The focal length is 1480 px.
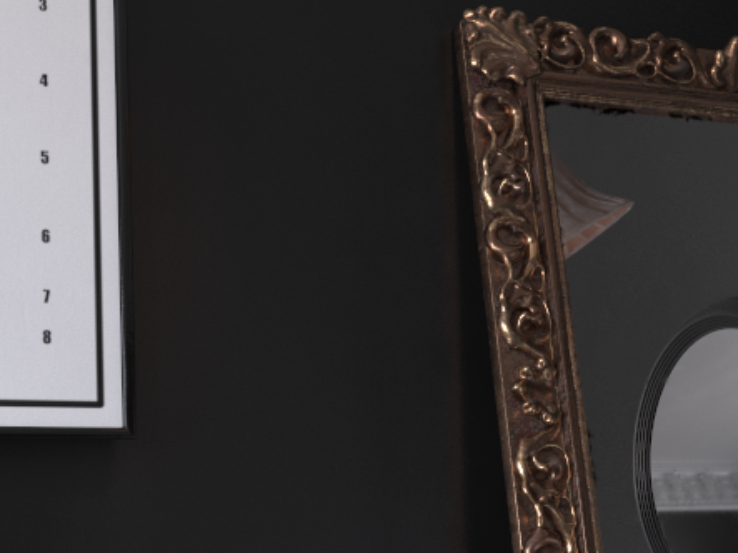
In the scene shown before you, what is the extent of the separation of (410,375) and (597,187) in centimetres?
43

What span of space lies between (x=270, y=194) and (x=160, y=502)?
0.48 metres

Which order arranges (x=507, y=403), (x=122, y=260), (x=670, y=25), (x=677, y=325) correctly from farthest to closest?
(x=670, y=25)
(x=677, y=325)
(x=507, y=403)
(x=122, y=260)

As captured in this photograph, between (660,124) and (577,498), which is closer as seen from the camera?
(577,498)

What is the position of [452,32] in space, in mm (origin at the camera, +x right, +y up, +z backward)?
(129, 378, -2327)

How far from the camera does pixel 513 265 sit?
2191 millimetres

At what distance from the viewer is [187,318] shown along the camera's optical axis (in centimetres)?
204

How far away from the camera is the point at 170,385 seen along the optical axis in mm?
2001

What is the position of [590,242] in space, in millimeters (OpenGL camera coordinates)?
(337, 51, -2265)

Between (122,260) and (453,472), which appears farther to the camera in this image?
(453,472)

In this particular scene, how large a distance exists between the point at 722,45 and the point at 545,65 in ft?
1.25

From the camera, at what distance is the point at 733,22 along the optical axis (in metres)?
2.56

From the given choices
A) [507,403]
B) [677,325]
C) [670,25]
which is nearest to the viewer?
[507,403]

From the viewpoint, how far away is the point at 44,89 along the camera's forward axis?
1985 millimetres

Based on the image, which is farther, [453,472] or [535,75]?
[535,75]

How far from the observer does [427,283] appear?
7.22 ft

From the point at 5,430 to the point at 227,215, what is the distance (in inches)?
18.0

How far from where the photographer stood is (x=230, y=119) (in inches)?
84.2

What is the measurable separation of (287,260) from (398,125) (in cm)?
29

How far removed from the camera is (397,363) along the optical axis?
215 centimetres

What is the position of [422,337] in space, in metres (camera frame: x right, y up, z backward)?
(0.08, -0.09, -2.17)

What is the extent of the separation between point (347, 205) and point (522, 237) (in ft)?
0.87

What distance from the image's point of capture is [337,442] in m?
2.08
